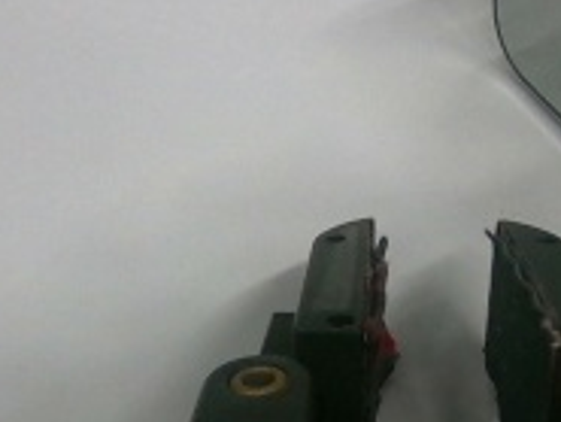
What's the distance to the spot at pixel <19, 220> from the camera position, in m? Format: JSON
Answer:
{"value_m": 0.130}
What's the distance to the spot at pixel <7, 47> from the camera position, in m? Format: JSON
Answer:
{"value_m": 0.157}
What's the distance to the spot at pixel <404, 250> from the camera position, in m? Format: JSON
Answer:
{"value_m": 0.118}
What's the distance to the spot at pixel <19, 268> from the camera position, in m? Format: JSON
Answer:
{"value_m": 0.124}
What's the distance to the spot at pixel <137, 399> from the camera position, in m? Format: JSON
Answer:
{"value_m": 0.108}
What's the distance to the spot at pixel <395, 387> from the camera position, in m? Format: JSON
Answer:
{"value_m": 0.104}
